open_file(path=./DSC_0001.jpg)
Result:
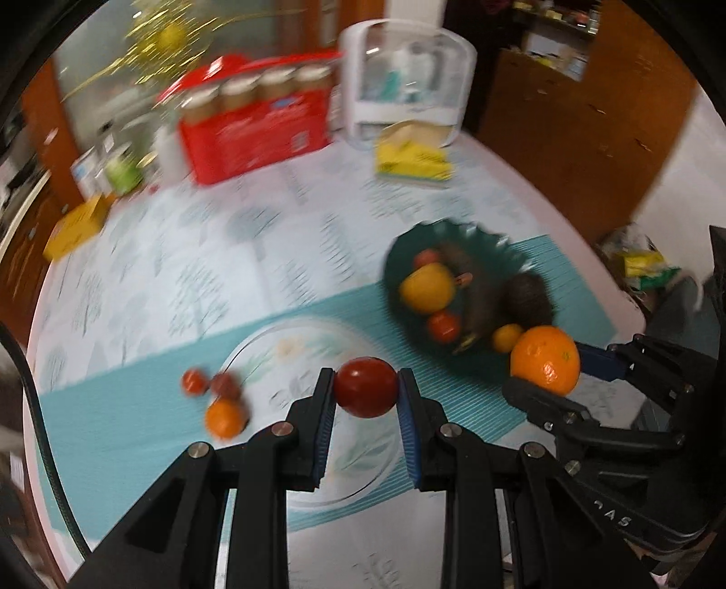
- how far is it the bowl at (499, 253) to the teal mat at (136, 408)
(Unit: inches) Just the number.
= 20.4
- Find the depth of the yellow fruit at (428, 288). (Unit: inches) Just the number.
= 11.1
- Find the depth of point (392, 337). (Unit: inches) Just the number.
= 11.9
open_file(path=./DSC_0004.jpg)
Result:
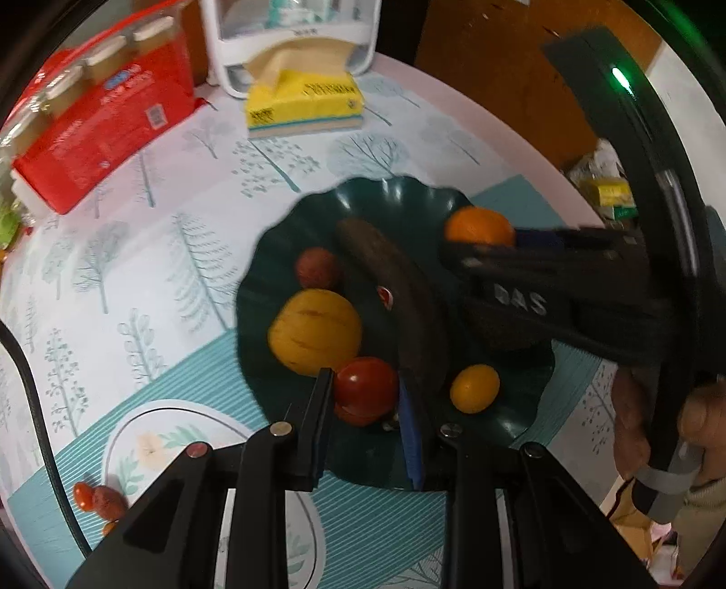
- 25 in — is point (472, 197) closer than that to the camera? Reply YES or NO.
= YES
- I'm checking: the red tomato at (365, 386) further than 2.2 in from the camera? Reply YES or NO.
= YES
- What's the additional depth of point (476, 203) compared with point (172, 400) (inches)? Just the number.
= 3.7
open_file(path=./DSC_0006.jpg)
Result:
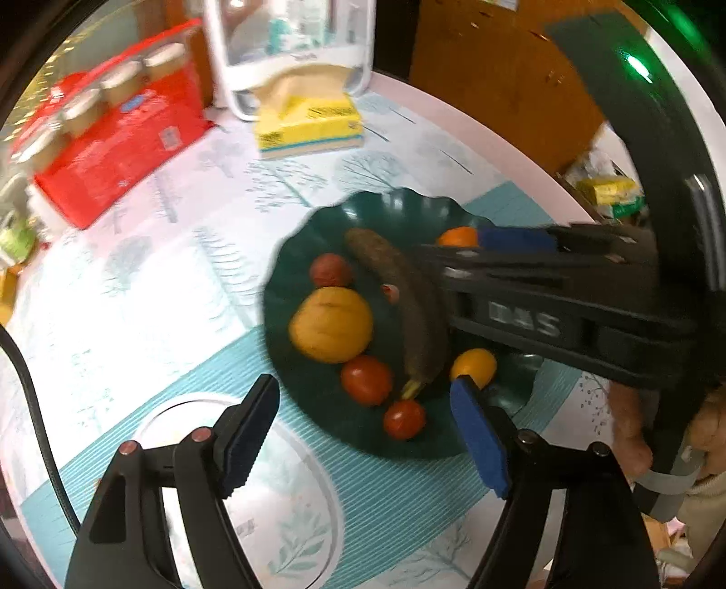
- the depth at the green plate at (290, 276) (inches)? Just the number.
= 8.7
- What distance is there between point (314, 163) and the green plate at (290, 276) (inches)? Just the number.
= 6.9
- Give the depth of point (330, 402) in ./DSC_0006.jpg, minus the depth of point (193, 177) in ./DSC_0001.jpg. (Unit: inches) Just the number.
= -10.6
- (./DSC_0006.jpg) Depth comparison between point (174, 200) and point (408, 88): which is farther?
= point (408, 88)
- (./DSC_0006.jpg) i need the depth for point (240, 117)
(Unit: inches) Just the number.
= 13.3
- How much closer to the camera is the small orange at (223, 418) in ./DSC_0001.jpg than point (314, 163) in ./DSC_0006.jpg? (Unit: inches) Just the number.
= 3.7
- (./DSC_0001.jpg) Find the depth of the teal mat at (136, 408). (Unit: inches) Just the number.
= 9.0
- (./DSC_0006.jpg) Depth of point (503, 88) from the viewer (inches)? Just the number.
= 43.2
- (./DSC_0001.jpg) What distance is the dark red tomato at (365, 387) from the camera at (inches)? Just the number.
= 4.3
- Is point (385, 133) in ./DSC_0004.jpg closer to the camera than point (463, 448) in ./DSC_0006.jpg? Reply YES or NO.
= NO
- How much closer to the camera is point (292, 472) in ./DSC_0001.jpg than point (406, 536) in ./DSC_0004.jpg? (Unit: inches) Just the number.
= 3.3
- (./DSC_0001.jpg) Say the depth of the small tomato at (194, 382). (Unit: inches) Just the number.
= 9.4
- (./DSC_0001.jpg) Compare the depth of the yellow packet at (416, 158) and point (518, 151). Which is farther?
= point (518, 151)
